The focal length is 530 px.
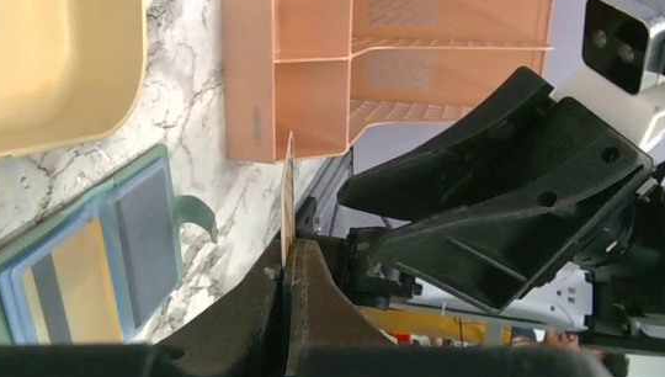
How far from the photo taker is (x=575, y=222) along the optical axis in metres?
0.25

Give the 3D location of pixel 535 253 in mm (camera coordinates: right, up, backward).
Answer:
(96, -31, -257)

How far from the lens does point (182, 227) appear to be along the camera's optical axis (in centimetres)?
38.4

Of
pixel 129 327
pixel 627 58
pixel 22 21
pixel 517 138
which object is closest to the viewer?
pixel 22 21

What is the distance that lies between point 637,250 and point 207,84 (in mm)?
306

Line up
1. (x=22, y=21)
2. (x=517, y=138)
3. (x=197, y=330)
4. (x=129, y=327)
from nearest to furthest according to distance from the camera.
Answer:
1. (x=197, y=330)
2. (x=22, y=21)
3. (x=517, y=138)
4. (x=129, y=327)

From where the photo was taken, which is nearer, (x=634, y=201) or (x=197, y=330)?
(x=197, y=330)

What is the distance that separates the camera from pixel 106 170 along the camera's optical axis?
29.3 centimetres

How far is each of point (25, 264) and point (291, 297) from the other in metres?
0.18

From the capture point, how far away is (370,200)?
0.900 feet

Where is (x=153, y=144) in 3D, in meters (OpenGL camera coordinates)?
(-0.114, 0.028, -0.335)

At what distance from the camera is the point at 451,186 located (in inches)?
11.38

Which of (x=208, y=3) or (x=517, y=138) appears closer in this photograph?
(x=517, y=138)

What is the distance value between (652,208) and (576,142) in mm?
81

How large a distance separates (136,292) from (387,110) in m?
0.42

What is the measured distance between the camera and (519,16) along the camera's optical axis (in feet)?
2.11

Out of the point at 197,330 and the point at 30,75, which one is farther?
the point at 30,75

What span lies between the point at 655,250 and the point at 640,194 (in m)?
0.05

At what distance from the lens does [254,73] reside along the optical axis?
0.41 m

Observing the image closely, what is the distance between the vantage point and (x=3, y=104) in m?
0.21

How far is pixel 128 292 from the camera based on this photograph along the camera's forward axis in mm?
306

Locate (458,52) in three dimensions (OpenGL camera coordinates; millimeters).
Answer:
(156, 170, -668)

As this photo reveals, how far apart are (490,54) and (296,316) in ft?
2.06
